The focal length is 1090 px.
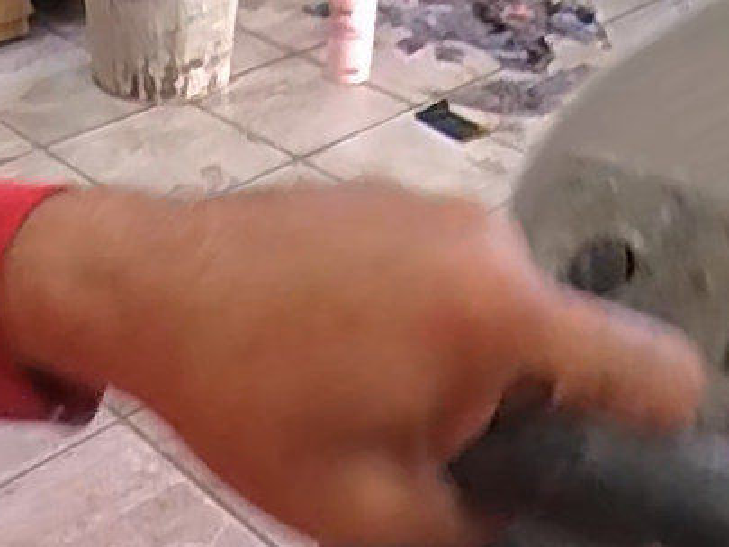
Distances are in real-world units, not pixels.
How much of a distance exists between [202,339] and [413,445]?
0.05 metres

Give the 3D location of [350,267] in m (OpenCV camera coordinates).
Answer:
(-0.004, -0.001, 0.234)

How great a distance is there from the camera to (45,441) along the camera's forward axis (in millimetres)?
1137

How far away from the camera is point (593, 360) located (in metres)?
0.24

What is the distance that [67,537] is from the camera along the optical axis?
106.2 cm

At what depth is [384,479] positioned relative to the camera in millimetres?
243

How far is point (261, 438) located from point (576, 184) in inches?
6.47

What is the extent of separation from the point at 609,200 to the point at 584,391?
0.12 meters

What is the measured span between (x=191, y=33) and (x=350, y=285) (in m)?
1.62

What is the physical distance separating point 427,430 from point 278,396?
0.03 m

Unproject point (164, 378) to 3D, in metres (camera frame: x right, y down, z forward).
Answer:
(-0.045, 0.024, 0.241)

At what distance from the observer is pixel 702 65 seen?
435mm

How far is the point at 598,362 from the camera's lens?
23.9 cm

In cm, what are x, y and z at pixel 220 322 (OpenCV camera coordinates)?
(-3.1, 1.1, 23.5)

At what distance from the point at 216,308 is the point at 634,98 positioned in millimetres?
269

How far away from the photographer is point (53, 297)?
0.24 metres

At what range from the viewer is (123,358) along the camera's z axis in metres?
0.24

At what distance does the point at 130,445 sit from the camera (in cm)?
117.6
